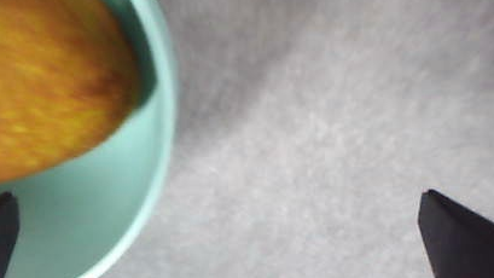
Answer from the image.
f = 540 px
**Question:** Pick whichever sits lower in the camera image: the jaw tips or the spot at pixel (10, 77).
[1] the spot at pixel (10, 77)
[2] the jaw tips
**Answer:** [2] the jaw tips

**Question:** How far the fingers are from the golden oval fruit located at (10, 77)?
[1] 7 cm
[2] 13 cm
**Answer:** [1] 7 cm

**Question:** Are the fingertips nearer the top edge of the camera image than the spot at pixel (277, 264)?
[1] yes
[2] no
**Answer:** [1] yes

